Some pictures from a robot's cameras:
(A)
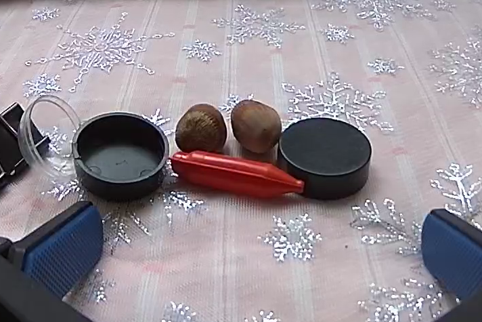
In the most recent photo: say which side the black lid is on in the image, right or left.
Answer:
right
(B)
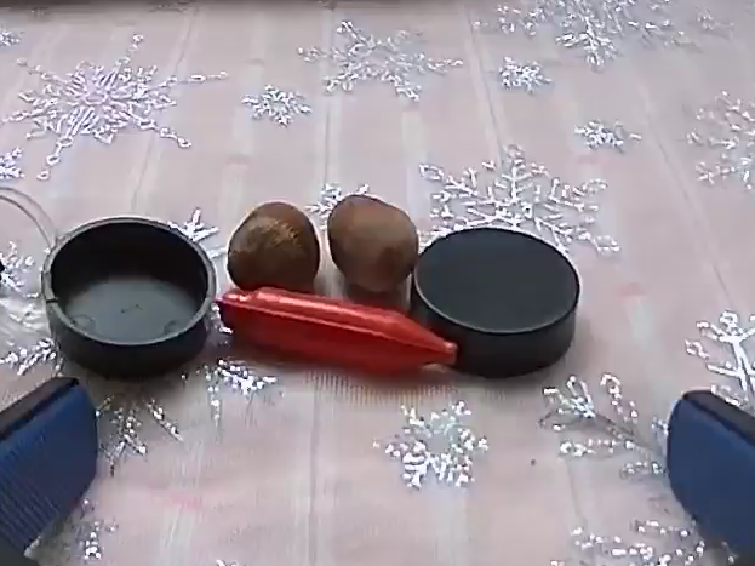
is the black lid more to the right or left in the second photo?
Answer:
right
